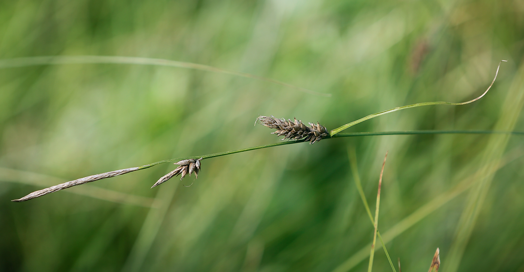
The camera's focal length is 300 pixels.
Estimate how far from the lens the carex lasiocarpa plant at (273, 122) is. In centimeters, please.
9.1

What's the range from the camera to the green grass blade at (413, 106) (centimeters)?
10.1

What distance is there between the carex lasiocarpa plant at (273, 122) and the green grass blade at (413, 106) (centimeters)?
4.9

